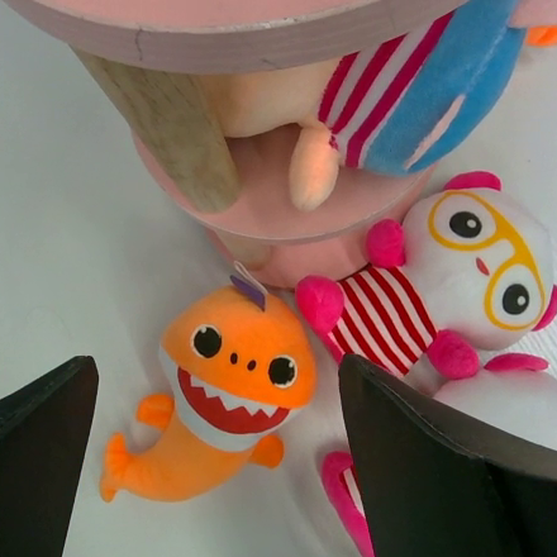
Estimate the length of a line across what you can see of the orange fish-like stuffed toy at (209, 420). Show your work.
True size ≈ 18.6 cm
Edges: (169, 500), (274, 296)
Apparent size = √((274 − 169)² + (500 − 296)²) = 229 px
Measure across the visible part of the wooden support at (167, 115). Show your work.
True size ≈ 2.7 cm
Edges: (139, 138), (201, 90)
Apparent size = √((201 − 139)² + (138 − 90)²) = 78 px
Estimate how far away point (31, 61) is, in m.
0.52
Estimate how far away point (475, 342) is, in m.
0.36
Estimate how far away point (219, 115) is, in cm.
20.6
